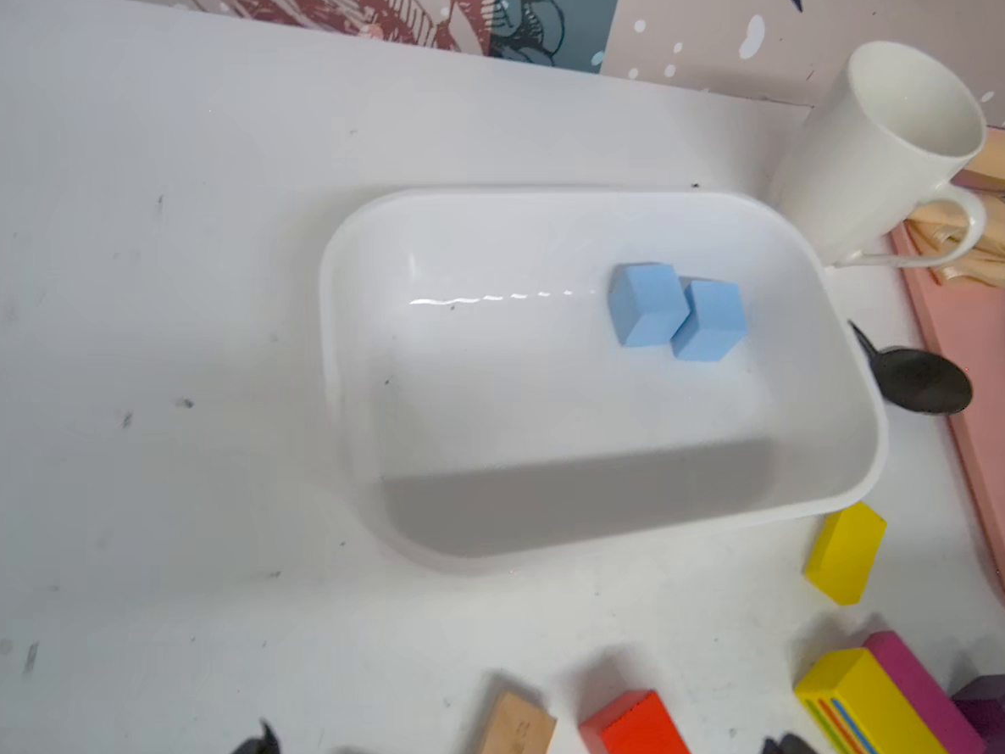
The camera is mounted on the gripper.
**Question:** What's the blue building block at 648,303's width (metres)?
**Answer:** Roughly 0.041 m.

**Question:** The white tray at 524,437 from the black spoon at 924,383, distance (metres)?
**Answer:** Roughly 0.246 m.

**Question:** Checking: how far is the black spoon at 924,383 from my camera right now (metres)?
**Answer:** Roughly 0.340 m.

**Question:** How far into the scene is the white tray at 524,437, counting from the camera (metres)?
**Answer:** Roughly 0.291 m.

